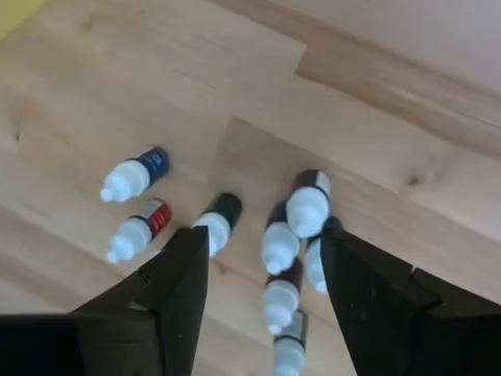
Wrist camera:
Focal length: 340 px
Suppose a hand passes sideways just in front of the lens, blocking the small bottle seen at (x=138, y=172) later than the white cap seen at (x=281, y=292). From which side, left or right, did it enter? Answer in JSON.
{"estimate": "right"}
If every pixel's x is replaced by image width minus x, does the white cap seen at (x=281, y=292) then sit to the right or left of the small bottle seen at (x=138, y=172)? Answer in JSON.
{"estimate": "left"}
